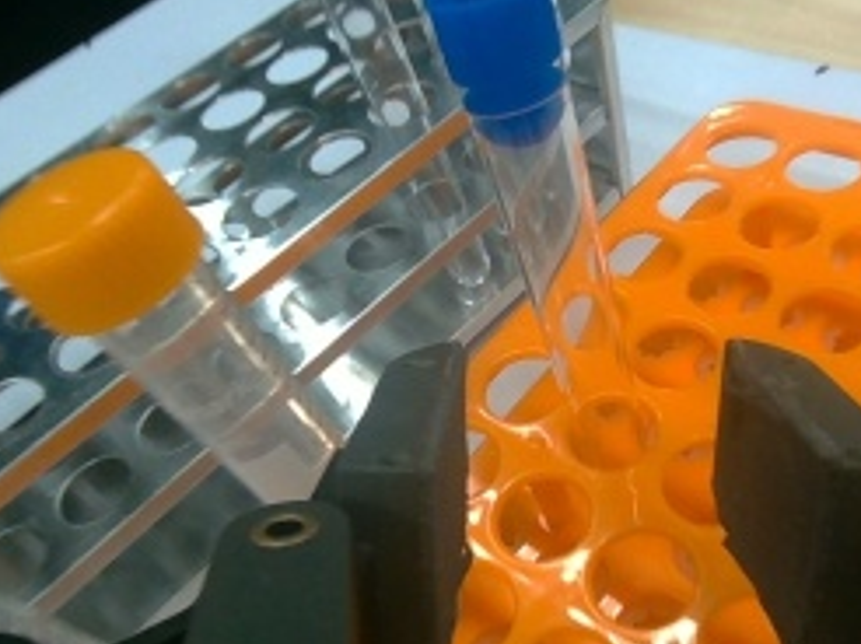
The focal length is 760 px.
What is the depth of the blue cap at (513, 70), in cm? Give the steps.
Physical size ≈ 1.4 cm
Endpoints: (453, 70), (561, 70)
Apparent size = 561 − 453 = 108 px
Distance = focal length × physical size / apparent size = 760 × 1.4 / 108 = 9.9 cm
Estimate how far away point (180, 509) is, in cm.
18.2
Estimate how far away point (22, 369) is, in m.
0.160
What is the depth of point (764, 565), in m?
0.088
